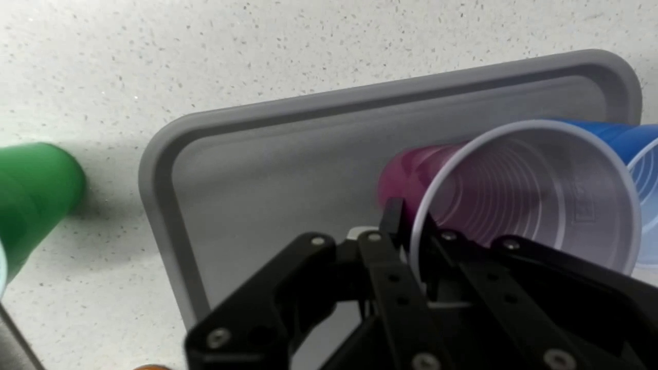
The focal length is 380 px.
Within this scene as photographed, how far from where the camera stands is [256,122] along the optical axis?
28.8cm

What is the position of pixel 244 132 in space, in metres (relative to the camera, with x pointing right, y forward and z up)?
(-0.069, 0.296, 0.038)

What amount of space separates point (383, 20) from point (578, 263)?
0.230 metres

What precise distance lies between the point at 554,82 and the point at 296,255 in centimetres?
30.1

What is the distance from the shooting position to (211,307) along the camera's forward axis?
33.9cm

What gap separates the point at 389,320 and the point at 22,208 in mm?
224

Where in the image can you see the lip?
[540, 125]

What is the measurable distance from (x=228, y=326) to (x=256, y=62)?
9.22 inches

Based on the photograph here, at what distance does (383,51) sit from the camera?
29.2 cm

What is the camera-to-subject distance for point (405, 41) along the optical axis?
292mm

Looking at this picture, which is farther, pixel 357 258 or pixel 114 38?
pixel 114 38

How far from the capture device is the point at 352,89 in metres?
0.288

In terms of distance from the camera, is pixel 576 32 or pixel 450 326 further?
pixel 576 32

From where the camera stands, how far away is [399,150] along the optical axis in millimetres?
317

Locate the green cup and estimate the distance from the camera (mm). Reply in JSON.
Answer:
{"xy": [36, 190], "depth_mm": 227}

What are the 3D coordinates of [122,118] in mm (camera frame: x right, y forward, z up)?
(-158, 283, 47)

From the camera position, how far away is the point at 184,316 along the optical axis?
322 mm

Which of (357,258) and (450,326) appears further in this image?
(357,258)

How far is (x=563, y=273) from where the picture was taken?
0.355 ft
